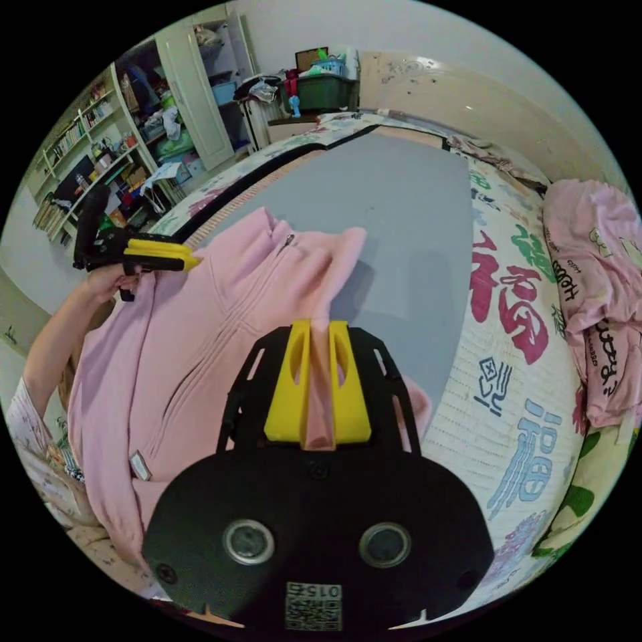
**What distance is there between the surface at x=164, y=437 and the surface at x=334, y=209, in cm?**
roughly 45.3 centimetres

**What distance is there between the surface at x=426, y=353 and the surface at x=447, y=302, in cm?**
roughly 8.2 centimetres

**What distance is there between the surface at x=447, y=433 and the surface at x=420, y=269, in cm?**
roughly 21.5 centimetres

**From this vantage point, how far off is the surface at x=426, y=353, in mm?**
roughly 196 millimetres

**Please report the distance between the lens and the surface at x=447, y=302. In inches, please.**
roughly 8.6 inches

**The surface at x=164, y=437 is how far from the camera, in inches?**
roughly 6.7 inches

